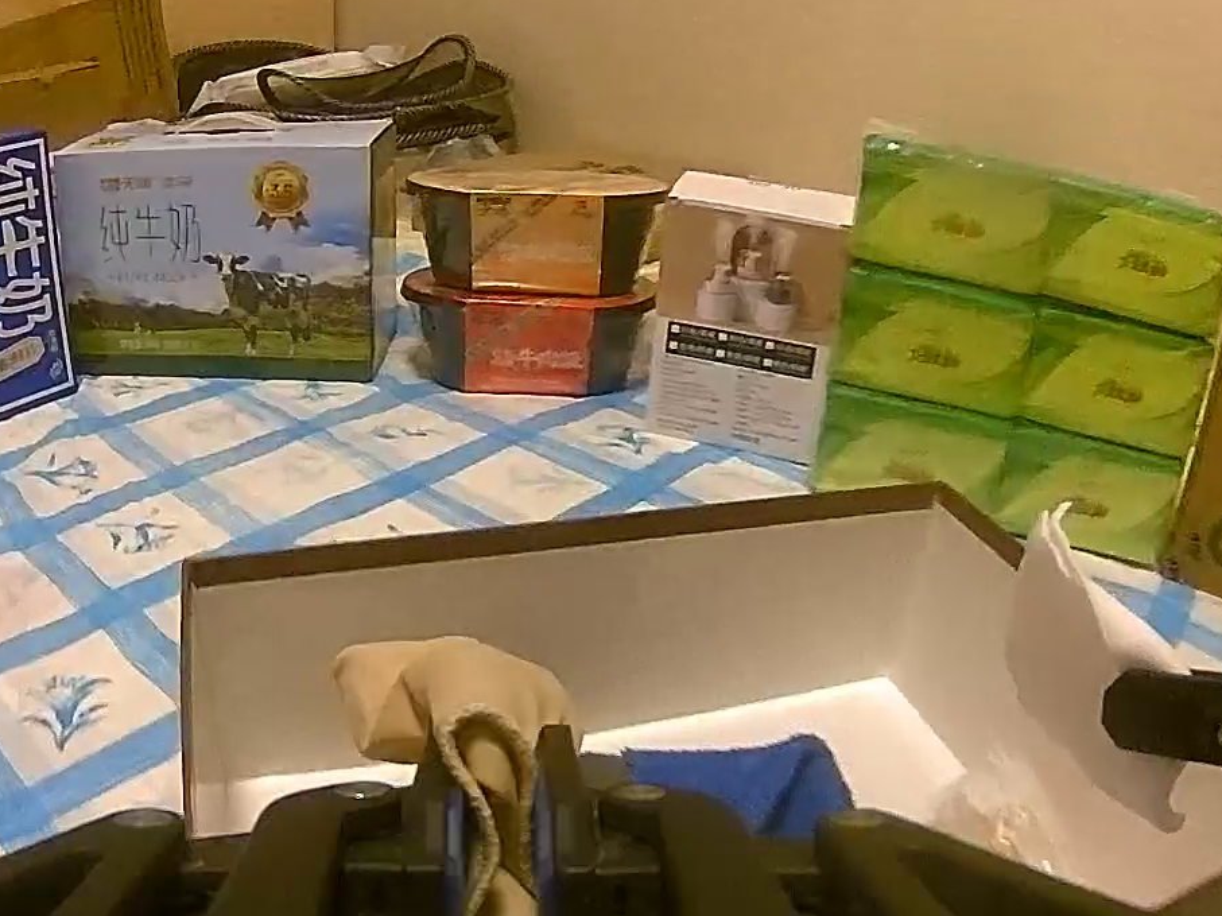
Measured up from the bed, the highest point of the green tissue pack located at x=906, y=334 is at 15.0 cm.
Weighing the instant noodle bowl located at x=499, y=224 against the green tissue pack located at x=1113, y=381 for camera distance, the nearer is the green tissue pack.
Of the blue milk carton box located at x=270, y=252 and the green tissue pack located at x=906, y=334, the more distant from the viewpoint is the blue milk carton box.
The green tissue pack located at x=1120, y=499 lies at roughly 59.2 cm from the camera.
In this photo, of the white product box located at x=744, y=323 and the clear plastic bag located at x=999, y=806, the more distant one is the white product box.
